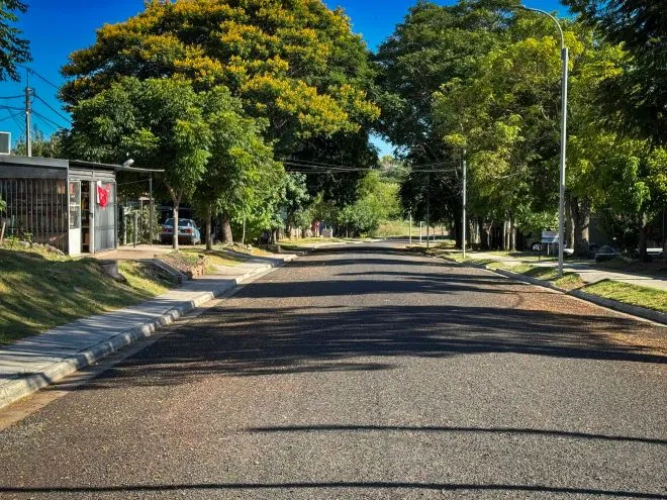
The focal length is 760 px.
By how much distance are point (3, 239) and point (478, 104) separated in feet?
70.3

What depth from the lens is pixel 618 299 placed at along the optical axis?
17.4m

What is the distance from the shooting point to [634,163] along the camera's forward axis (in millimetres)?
23062

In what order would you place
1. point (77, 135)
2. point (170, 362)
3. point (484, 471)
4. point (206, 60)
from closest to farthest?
point (484, 471), point (170, 362), point (77, 135), point (206, 60)

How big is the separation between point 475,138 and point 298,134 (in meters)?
10.3

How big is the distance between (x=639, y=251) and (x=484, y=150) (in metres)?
7.63

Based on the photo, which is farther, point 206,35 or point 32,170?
point 206,35

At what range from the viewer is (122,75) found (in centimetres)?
3797

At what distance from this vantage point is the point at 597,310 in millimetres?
16578

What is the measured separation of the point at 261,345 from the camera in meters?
11.0

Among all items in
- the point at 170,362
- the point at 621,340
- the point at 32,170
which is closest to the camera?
the point at 170,362

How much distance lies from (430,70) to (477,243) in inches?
755

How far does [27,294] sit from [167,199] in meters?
19.7

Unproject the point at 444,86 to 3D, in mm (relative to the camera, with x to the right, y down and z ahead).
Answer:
(5871, -8686, 40562)

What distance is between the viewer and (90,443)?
610 cm

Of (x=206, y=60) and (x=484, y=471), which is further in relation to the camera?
(x=206, y=60)

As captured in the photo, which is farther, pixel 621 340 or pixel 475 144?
pixel 475 144

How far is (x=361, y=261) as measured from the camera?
34.9 metres

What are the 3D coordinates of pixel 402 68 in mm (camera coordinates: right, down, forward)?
(4205, -11049, 46438)

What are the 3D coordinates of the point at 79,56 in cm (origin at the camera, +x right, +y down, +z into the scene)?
(-1305, -996, 3925)

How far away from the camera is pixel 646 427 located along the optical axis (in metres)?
6.43

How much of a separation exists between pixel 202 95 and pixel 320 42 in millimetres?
11889

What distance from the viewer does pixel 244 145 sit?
97.6 feet
